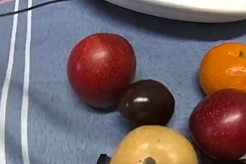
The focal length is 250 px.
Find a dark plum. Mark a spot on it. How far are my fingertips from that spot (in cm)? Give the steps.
Where the fingertips would meet: at (150, 161), depth ≈ 13.1 cm
Dark plum: at (146, 102), depth ≈ 12.5 cm
Ahead = object depth - fingertip depth = 12.5 - 13.1 = -0.6 cm
Right of the fingertips ≈ -0.2 cm
Down from the fingertips ≈ -3.2 cm
Straight-line distance = sqrt(ahead^2 + right^2 + down^2) = sqrt((-0.6)^2 + (-0.2)^2 + (-3.2)^2) = 3.3 cm
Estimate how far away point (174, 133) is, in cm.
11.1
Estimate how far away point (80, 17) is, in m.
0.189
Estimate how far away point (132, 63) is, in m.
0.134
